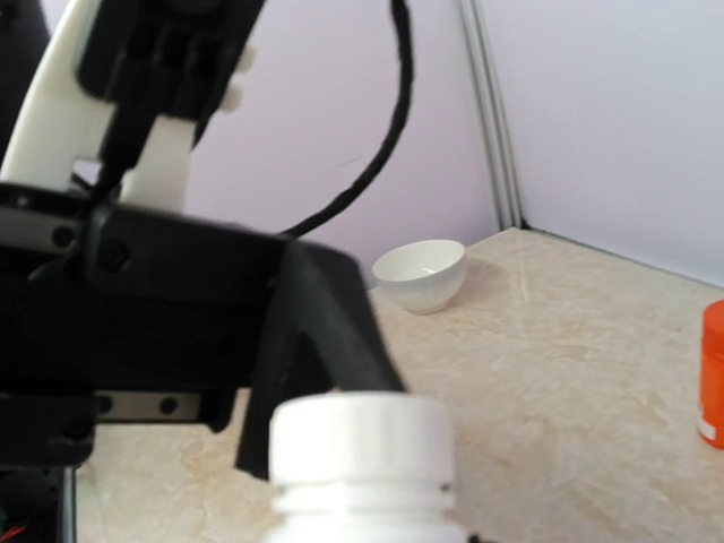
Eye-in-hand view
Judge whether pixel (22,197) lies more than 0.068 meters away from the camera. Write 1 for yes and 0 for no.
1
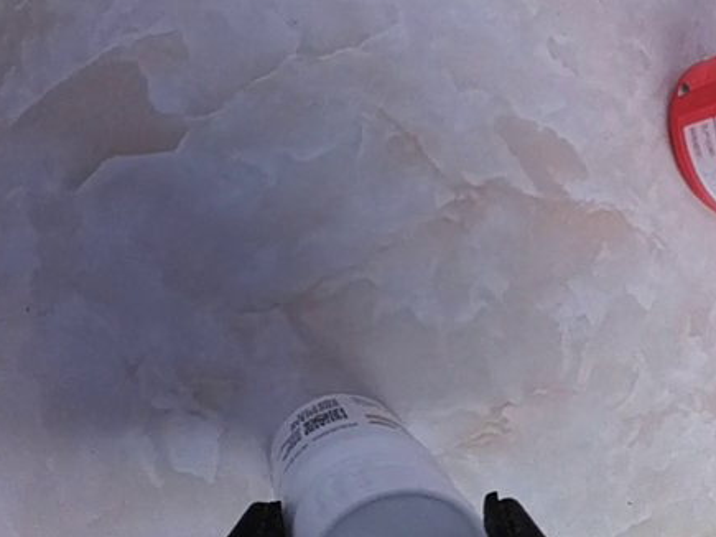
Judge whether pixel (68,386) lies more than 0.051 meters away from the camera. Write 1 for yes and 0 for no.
1
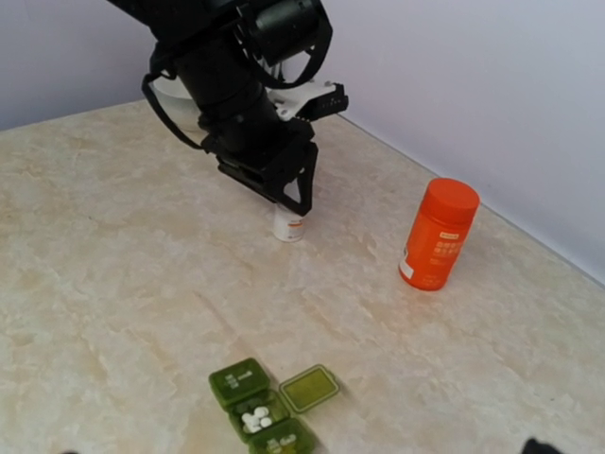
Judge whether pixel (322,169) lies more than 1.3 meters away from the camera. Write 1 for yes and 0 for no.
0
